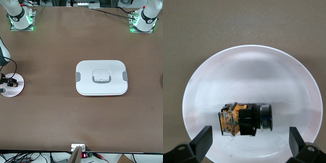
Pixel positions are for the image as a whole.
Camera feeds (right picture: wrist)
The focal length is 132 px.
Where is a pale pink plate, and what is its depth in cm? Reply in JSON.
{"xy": [253, 64], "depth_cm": 17.4}
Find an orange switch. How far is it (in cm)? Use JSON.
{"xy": [246, 119], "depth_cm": 16.0}
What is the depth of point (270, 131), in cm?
19.8
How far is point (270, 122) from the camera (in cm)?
16.4
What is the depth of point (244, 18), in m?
0.165
